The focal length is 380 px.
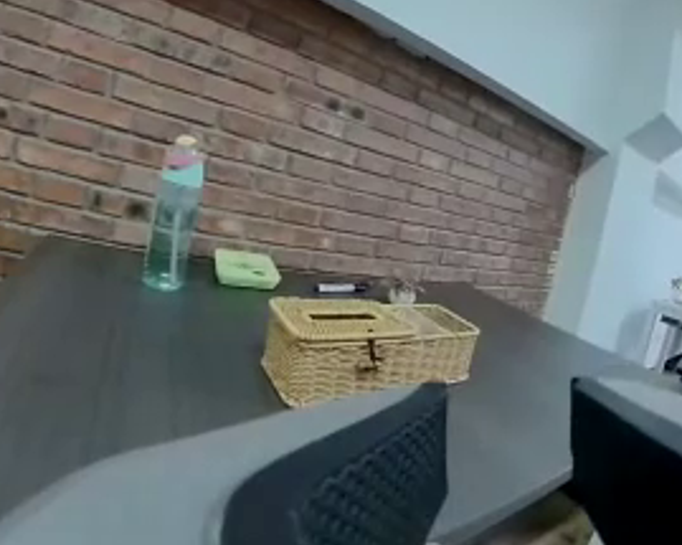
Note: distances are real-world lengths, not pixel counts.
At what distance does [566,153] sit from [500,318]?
87.7 cm

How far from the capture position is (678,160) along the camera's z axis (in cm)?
156.8

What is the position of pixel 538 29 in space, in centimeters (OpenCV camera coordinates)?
(57.9, -79.5, 96.1)

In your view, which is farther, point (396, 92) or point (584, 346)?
point (396, 92)

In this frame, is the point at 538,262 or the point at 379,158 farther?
the point at 538,262

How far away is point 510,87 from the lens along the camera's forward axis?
39.31 inches

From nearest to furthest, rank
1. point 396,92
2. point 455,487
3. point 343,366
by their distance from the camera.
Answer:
point 455,487 → point 343,366 → point 396,92

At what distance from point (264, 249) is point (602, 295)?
4.489 feet

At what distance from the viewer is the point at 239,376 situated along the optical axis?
55.9 centimetres

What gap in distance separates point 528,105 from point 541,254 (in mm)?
680

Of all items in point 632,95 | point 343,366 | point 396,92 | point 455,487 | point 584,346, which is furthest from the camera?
point 632,95

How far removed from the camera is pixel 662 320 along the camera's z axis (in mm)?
1763

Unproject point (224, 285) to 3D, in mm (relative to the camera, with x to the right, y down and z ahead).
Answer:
(-243, 29, 872)

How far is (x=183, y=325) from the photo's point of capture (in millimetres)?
661

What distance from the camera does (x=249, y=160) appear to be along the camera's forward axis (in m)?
0.964

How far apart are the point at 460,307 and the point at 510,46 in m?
0.811

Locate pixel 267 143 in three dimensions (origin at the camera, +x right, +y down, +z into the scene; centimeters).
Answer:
(-19.2, -30.5, 96.4)

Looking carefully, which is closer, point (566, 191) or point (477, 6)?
point (477, 6)

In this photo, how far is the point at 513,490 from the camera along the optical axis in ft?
1.252

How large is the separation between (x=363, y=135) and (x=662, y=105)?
3.974 ft

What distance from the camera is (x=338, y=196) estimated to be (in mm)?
1073

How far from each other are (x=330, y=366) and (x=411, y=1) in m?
0.854

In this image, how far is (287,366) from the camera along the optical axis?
50.8cm
